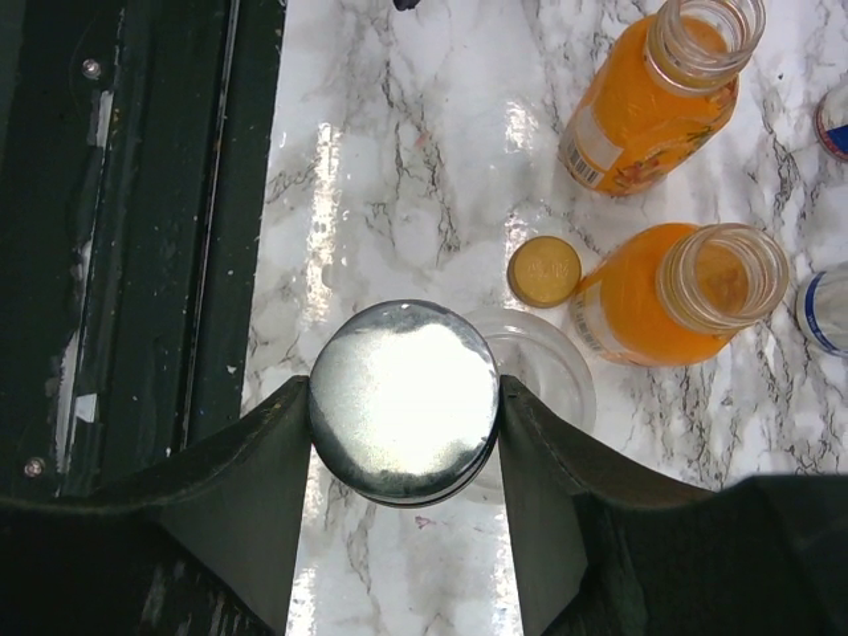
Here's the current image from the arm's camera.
forward distance from the fingertips along the tool axis to the orange bottle at (660, 96): 13 cm.
fingertip-to-orange bottle at (660, 96) lateral offset: Right: 10 cm.
depth at the silver lid: 13 cm.
